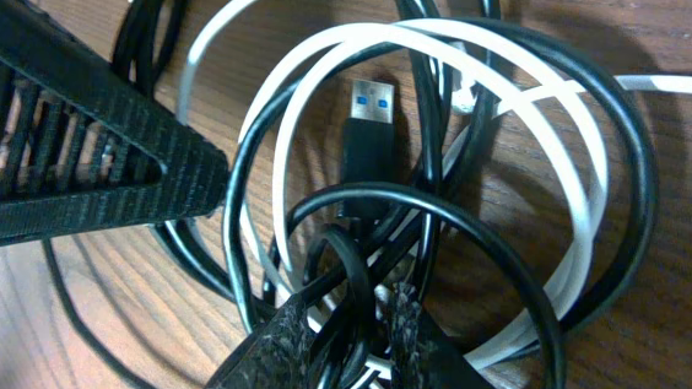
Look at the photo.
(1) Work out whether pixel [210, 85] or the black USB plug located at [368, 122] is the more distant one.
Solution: pixel [210, 85]
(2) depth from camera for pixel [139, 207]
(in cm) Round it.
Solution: 9
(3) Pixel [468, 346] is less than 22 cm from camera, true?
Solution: Yes.
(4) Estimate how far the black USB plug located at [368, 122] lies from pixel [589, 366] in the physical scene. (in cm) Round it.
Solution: 8
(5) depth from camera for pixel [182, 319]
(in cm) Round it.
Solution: 17
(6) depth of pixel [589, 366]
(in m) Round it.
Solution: 0.09
